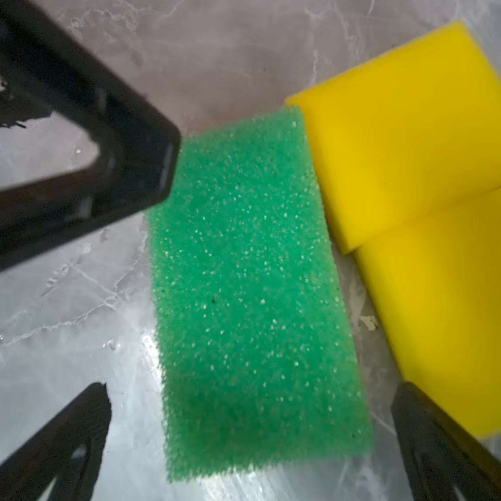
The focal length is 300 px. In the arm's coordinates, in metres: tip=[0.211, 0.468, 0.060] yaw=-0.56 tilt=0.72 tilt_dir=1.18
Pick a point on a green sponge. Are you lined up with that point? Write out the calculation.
Green sponge: pixel (263, 394)
Where the gripper would land, going straight down: (253, 396)
Error right in the picture ≈ 0.004 m
Error up in the picture ≈ 0.000 m
Picture right, in the arm's axes = (cos(yaw), sin(yaw)) = (cos(-0.56), sin(-0.56)) = (0.847, -0.531)
Picture up, in the arm's axes = (-sin(yaw), cos(yaw)) = (0.531, 0.847)
Move = error right × picture right + error up × picture up = 0.004 × (0.847, -0.531) + 0.000 × (0.531, 0.847) = (0.003, -0.002) m
Goal = tip + move = (0.211, 0.468) + (0.003, -0.002) = (0.214, 0.466) m
Length of the move = √(0.003² + (-0.002)²) = 0.004 m
Lined up (within 0.02 m)? 0.004 < 0.02, so yes
